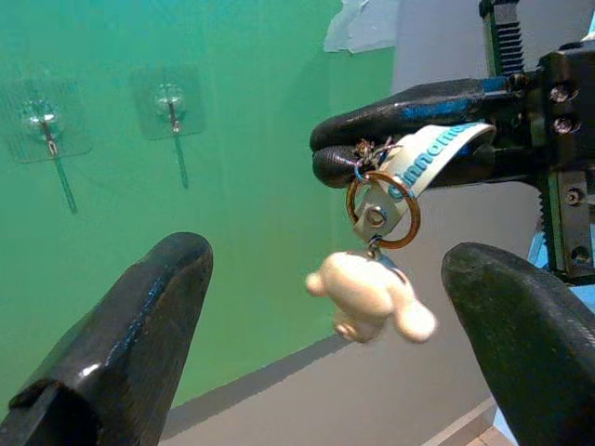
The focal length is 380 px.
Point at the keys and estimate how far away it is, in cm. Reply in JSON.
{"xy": [376, 280], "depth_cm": 13.1}
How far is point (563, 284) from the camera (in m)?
0.07
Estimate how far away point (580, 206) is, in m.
0.12
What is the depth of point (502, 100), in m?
0.13
